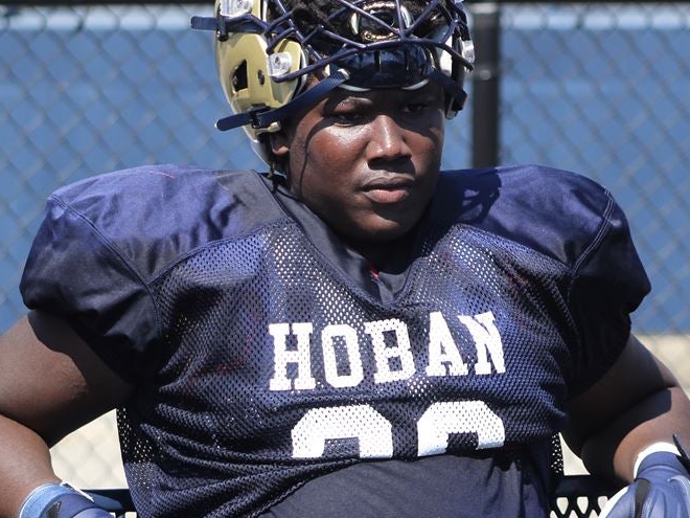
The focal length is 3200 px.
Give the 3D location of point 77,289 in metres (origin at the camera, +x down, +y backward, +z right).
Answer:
(0.04, -4.36, -0.36)

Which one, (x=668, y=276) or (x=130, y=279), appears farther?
(x=668, y=276)

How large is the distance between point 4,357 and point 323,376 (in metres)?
0.51

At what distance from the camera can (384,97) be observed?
4.69m

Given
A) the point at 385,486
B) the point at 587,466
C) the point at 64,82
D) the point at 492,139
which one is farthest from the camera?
the point at 64,82

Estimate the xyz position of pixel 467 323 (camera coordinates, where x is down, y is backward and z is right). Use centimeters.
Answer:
(9, -451, 17)

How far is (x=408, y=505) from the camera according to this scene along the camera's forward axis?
4318 millimetres

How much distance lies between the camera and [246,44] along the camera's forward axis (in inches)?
188

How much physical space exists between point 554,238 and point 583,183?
0.86ft

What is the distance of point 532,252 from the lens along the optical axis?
466 centimetres

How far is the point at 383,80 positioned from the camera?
4643 mm

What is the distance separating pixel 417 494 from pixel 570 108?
24.6 ft

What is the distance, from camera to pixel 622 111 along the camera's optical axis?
11.7 m

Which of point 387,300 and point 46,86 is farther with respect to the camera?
point 46,86

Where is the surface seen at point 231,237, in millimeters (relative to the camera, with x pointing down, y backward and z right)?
(-31, -4501, -159)

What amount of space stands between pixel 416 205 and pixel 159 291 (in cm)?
50

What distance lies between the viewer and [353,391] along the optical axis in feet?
14.3

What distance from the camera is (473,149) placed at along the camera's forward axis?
891cm

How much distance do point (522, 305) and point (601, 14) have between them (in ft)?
24.6

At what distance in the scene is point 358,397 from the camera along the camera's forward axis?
14.3 ft

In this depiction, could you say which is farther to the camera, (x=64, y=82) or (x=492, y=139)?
(x=64, y=82)

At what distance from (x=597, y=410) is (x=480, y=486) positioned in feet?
2.22

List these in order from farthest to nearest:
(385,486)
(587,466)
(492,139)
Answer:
(492,139), (587,466), (385,486)
